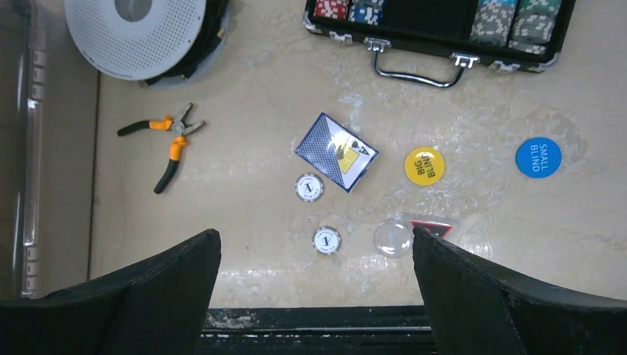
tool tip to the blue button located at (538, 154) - 0.369 m
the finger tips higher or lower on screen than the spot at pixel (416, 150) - lower
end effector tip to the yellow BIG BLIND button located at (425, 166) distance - 0.303 m
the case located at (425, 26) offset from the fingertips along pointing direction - 0.319 m
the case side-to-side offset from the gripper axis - right 0.131 m
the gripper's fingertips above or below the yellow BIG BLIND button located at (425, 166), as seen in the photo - below
